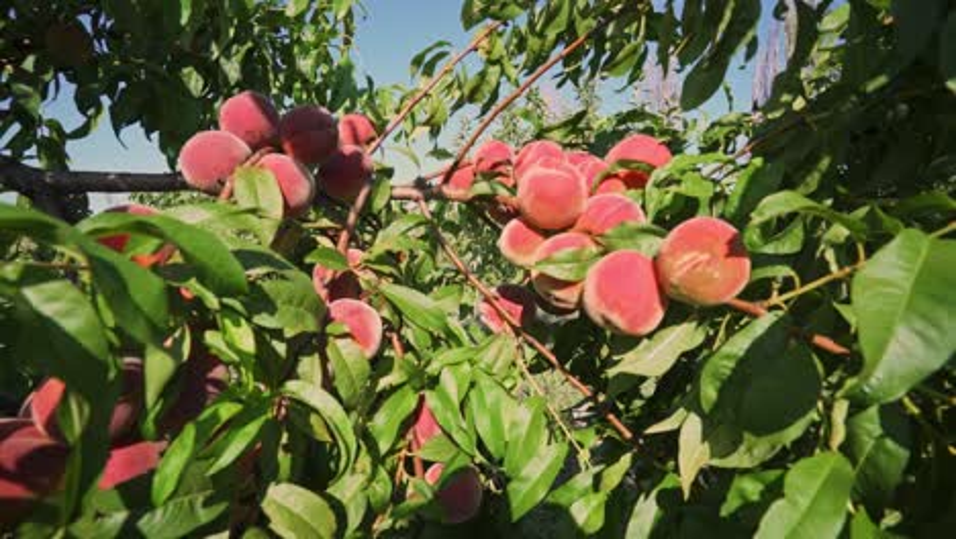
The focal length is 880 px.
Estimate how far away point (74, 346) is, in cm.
45.6
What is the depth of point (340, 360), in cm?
72.6
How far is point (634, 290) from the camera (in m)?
0.768
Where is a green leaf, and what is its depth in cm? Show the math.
Position in the image: (184, 241)
Opposite edges: (90, 217), (244, 276)
Span in pixels = √((244 − 90)² + (276 − 217)²) = 165 px
True span ≈ 9.7 cm
Distance from the camera = focal length × true span / span in pixels = 880 × 9.7 / 165 = 51.7 cm
